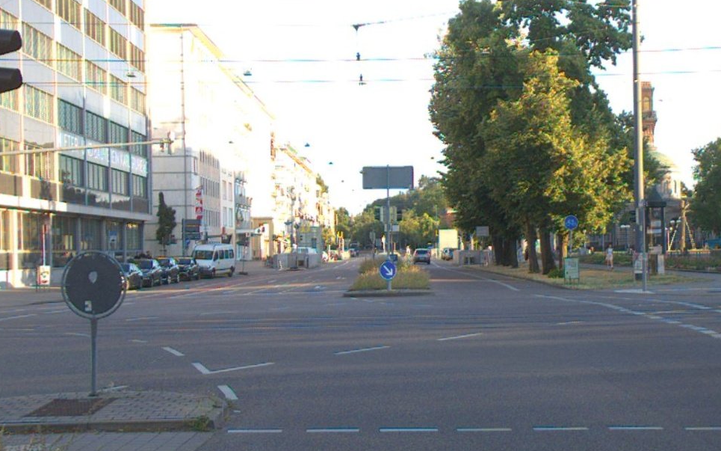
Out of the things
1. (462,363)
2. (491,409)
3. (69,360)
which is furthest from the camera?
(69,360)

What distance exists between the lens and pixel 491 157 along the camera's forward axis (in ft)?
199

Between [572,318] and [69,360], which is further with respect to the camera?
[572,318]

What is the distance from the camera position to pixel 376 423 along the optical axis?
11363 mm

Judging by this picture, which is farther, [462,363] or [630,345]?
[630,345]

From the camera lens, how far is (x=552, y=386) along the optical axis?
14170mm

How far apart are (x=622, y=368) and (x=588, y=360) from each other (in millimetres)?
1066

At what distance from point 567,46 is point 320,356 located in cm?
4916

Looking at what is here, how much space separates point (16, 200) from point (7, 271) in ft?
12.4

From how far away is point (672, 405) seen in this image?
12424mm

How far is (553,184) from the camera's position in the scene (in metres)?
58.5

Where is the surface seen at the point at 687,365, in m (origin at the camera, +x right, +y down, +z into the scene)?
(4.50, 1.83, 16.35)

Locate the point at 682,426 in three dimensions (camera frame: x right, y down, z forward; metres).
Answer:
(2.97, 1.77, 10.98)

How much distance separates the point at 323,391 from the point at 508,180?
51.4m

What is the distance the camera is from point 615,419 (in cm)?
1145

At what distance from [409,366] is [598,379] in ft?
9.20

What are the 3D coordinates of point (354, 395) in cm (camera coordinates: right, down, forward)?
(-7, 182, 1354)

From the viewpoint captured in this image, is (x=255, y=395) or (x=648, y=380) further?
(x=648, y=380)

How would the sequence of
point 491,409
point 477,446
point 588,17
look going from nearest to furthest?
point 477,446 < point 491,409 < point 588,17

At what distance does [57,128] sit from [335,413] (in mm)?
66521

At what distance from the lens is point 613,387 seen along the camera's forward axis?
1403 cm

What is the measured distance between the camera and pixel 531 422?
449 inches

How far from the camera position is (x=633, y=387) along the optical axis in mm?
14084
